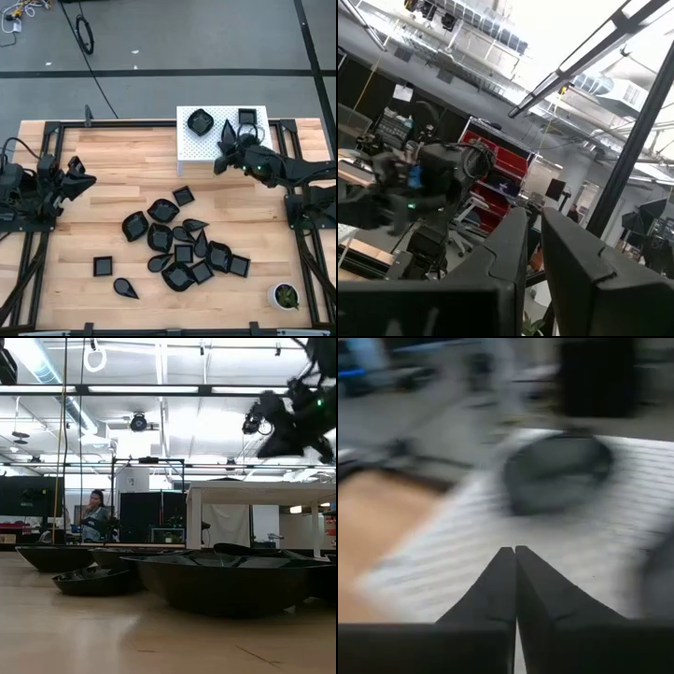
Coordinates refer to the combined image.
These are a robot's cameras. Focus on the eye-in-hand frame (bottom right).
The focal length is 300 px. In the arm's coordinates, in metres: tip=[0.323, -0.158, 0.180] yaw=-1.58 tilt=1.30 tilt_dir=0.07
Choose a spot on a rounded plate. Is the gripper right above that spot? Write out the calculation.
Rounded plate: at (556, 473)
Going straight down, the gripper lands at: (537, 636)
Offset right in the image ~ 0.029 m
Offset up in the image ~ 0.103 m
Image right, in the arm's axes = (cos(yaw), sin(yaw)) = (cos(-1.58), sin(-1.58)) = (-0.009, -1.000)
Image up, in the arm's axes = (-sin(yaw), cos(yaw)) = (1.000, -0.009)
Move = offset right * image right + offset up * image up = 0.029 * (-0.009, -1.000) + 0.103 * (1.000, -0.009) = (0.103, -0.030) m
Target = tip + move = (0.323, -0.158) + (0.103, -0.030) = (0.426, -0.188) m
Length of the move = sqrt(0.103**2 + (-0.030)**2) = 0.107 m
Lined up (within 0.02 m)? 0.107 >= 0.02, so no
